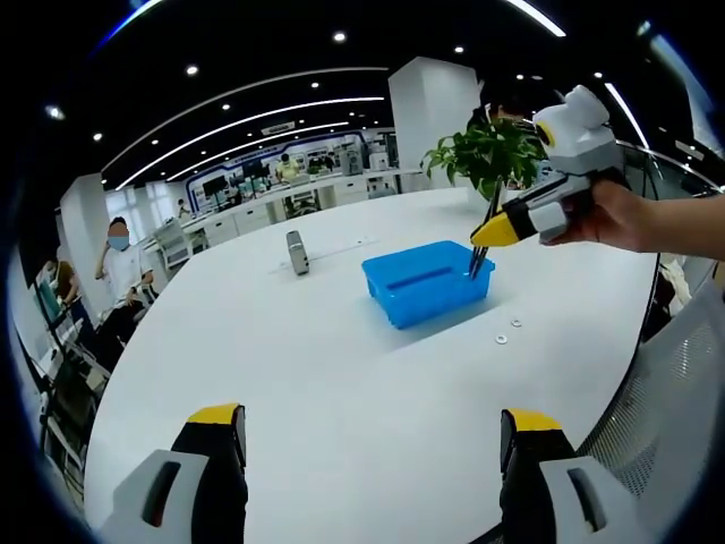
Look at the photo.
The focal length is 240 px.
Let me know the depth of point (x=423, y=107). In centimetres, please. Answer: Somewhere near 232.8 centimetres.
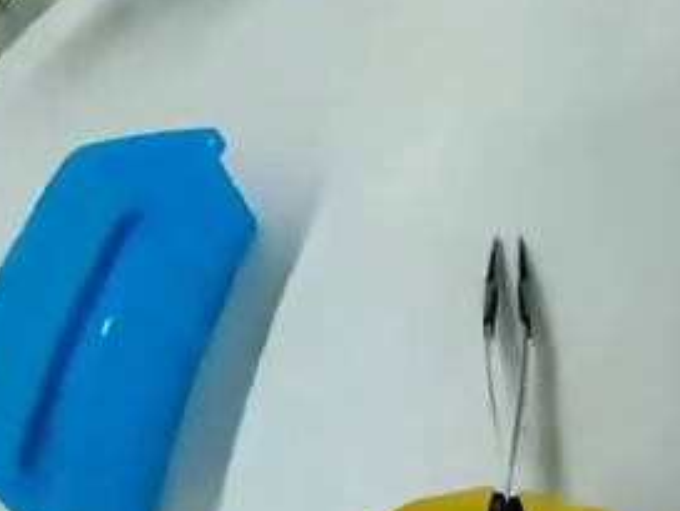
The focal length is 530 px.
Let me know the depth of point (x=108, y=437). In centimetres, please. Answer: Somewhere near 16.5 centimetres.
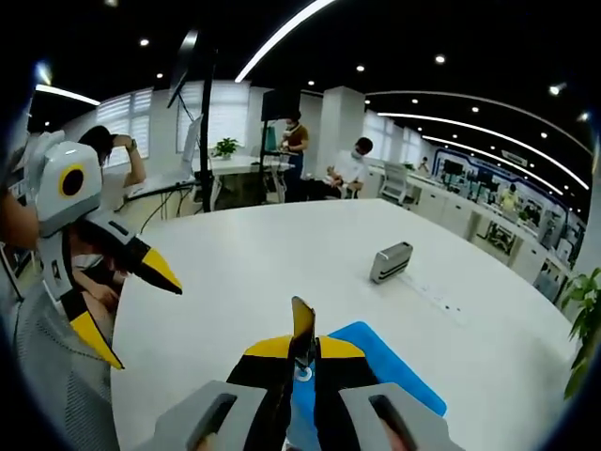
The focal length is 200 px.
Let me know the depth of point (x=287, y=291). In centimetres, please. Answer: Somewhere near 34.5 centimetres.
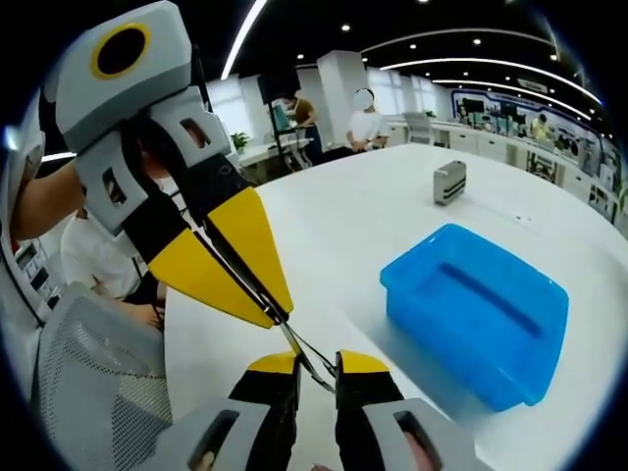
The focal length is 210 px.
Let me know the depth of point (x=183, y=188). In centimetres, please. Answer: Somewhere near 7.0 centimetres.
